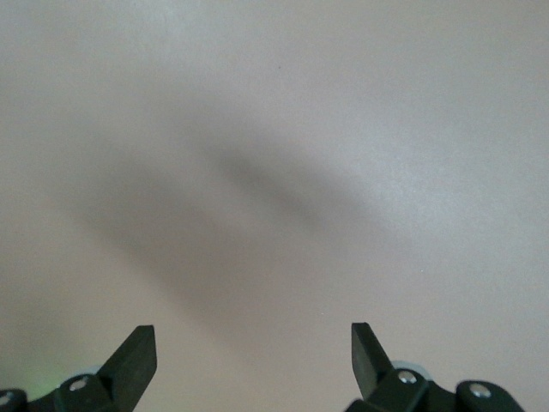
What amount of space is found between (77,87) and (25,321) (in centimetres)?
42.6

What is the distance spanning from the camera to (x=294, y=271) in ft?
1.562

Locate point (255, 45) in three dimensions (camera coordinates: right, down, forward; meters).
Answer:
(-0.030, -0.223, 0.457)

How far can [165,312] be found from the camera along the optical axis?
53.0 cm

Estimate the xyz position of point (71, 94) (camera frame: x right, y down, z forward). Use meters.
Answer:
(-0.329, -0.181, 0.528)

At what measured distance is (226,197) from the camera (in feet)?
1.602

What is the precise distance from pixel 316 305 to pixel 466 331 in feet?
0.647

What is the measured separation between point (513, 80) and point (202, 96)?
15.80 inches

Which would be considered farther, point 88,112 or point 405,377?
point 88,112

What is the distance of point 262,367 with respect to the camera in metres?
0.502

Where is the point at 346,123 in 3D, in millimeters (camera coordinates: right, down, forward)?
(92, -112, 441)

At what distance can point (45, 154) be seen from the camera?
55.0cm

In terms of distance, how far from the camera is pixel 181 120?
493mm

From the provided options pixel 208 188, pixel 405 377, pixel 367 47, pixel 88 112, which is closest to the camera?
pixel 405 377

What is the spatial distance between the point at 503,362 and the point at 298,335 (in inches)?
10.61

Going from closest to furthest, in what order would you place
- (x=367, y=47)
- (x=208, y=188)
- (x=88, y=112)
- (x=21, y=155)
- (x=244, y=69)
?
1. (x=367, y=47)
2. (x=244, y=69)
3. (x=208, y=188)
4. (x=88, y=112)
5. (x=21, y=155)

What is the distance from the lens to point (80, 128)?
531 millimetres

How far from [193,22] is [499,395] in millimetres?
528

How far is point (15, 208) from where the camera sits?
0.573m

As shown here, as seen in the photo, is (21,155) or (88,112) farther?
(21,155)

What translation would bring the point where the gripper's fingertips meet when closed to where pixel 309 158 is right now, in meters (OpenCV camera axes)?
(0.056, -0.127, 0.292)

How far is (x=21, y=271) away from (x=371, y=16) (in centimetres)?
70.0

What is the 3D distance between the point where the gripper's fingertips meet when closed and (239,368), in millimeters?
398

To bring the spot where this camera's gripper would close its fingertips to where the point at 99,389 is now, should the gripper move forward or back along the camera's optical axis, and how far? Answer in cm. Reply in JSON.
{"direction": "back", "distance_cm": 6.3}

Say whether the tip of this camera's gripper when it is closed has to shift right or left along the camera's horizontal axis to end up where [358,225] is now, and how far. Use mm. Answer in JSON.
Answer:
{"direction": "right", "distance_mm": 122}

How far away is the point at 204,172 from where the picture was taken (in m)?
0.493

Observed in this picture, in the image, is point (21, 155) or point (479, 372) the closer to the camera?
point (479, 372)
